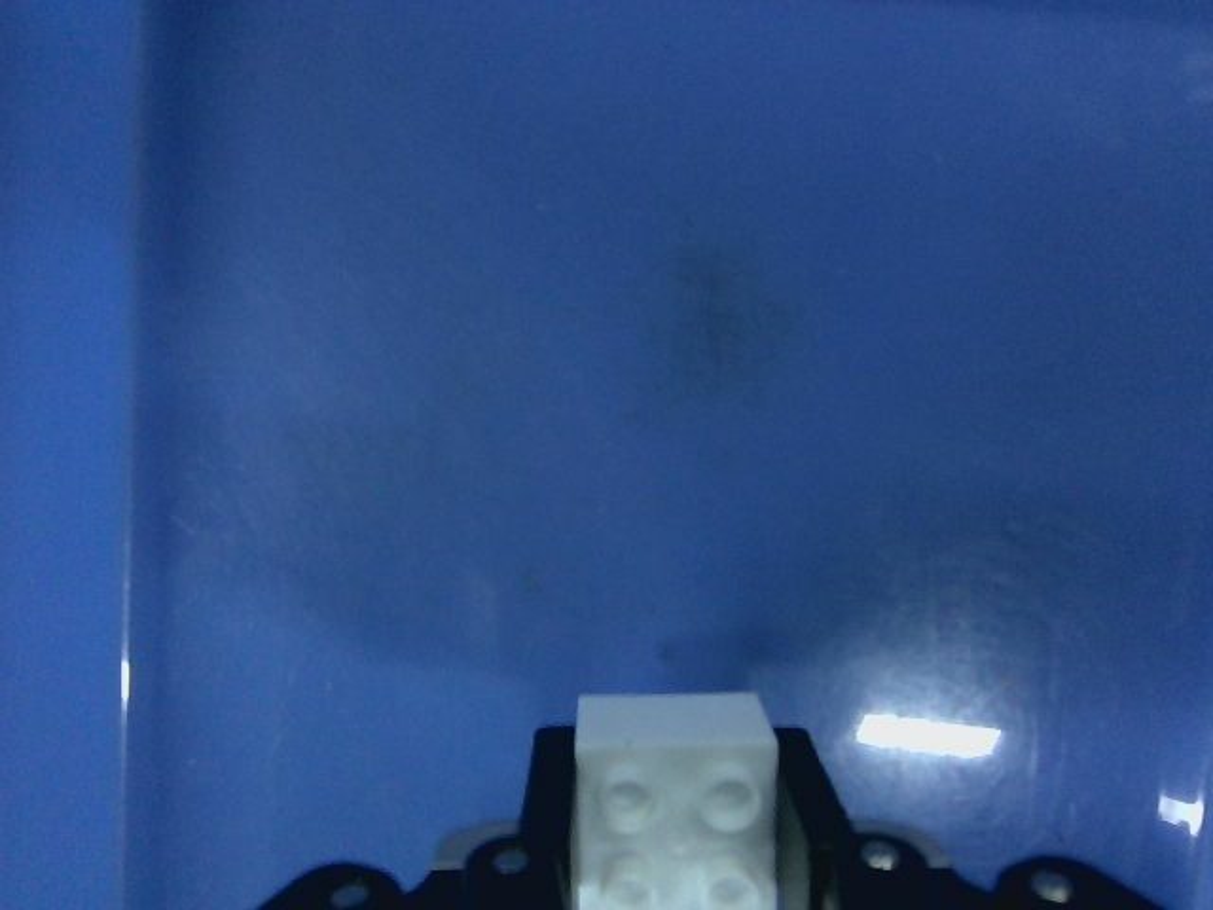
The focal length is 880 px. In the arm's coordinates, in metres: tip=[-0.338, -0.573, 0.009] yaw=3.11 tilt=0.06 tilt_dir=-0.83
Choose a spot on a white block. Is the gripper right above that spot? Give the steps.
White block: at (675, 768)
Going straight down, the gripper lands at: (679, 773)
Gap right in the picture ~ -0.001 m
Gap up in the picture ~ 0.011 m
Picture right, in the arm's axes = (cos(yaw), sin(yaw)) = (cos(3.11), sin(3.11)) = (-1.000, 0.032)
Picture up, in the arm's axes = (-sin(yaw), cos(yaw)) = (-0.032, -1.000)
Move = gap right * picture right + gap up * picture up = -0.001 * (-1.000, 0.032) + 0.011 * (-0.032, -1.000) = (0.001, -0.011) m
Target = tip + move = (-0.338, -0.573) + (0.001, -0.011) = (-0.337, -0.584) m
Length of the move = sqrt(0.001**2 + (-0.011)**2) = 0.011 m
Lined up (within 0.02 m)? 0.011 < 0.02, so yes
